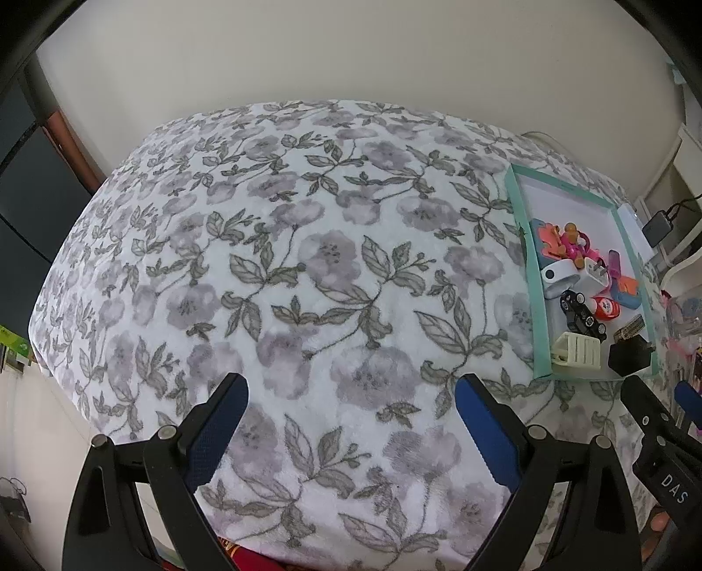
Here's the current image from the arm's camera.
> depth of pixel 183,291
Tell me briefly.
Maybe 27.4 cm.
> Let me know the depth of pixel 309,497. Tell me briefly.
18.3 cm from the camera.
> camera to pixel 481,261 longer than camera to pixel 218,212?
no
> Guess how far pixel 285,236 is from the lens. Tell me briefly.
I'd say 29.6 cm.
